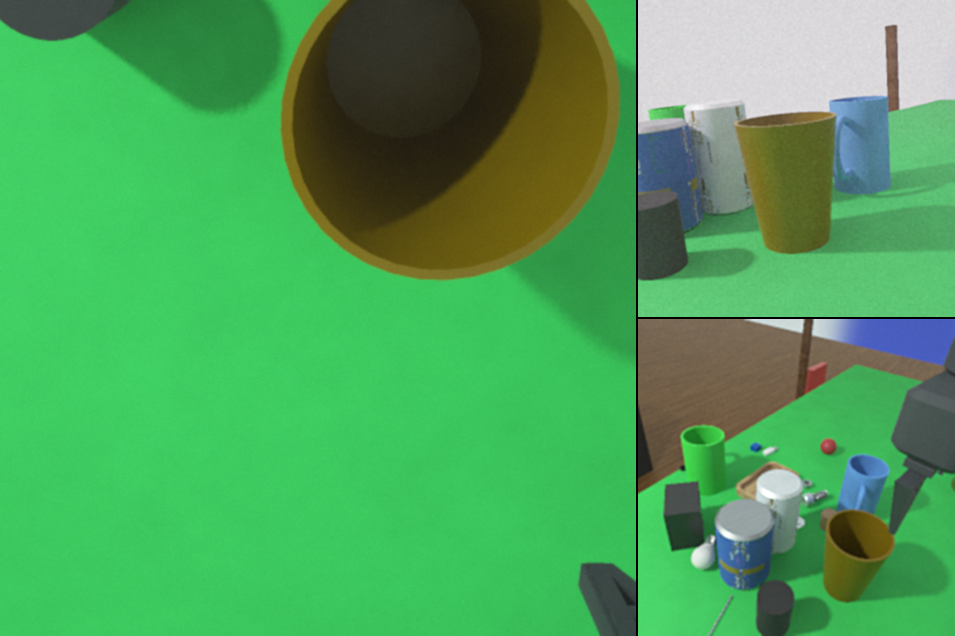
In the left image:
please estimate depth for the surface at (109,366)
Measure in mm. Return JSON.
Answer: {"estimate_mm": 403}
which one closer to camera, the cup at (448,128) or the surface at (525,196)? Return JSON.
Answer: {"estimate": "surface at (525,196)"}
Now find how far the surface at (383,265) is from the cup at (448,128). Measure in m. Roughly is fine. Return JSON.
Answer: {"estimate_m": 0.11}
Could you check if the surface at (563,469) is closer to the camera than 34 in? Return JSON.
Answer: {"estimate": true}
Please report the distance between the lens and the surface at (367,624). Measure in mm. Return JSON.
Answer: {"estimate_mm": 457}
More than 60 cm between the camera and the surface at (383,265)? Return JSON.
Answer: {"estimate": false}
